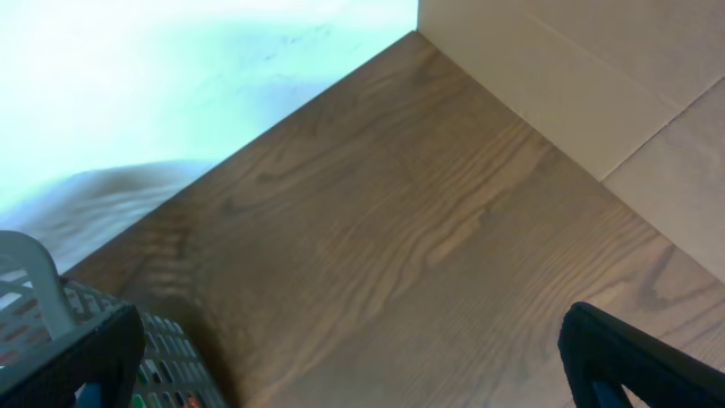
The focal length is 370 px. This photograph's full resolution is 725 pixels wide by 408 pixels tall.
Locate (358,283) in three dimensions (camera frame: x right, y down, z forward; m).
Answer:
(-0.001, 0.116, 0.525)

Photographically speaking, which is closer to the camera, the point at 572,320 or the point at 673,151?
the point at 572,320

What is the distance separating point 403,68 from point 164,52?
1.284 feet

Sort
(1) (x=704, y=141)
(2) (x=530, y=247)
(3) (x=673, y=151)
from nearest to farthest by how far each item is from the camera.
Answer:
(1) (x=704, y=141), (3) (x=673, y=151), (2) (x=530, y=247)

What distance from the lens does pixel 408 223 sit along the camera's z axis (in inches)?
21.64

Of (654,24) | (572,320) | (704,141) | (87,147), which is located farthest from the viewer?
(87,147)

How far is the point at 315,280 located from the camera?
0.53m

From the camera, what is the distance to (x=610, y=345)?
0.254 ft

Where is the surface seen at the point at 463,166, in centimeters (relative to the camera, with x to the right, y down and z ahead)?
(16.4, -5.7, 57.4)

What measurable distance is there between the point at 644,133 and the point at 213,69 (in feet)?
1.76

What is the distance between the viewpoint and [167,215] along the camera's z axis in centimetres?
60.1

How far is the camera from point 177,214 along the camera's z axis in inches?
23.61

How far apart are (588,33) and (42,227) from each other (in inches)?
28.67

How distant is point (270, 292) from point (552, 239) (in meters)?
0.41

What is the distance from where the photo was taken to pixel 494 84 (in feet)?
1.95

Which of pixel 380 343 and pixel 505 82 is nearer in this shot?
pixel 380 343

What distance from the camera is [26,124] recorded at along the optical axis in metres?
0.38

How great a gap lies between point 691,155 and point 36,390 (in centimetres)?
54.1

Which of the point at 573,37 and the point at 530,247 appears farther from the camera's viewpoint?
the point at 530,247

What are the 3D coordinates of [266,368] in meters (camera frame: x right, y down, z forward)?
(-0.125, 0.226, 0.496)

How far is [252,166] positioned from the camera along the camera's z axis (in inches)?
24.32

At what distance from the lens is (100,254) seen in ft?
1.94

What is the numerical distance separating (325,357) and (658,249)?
0.48m
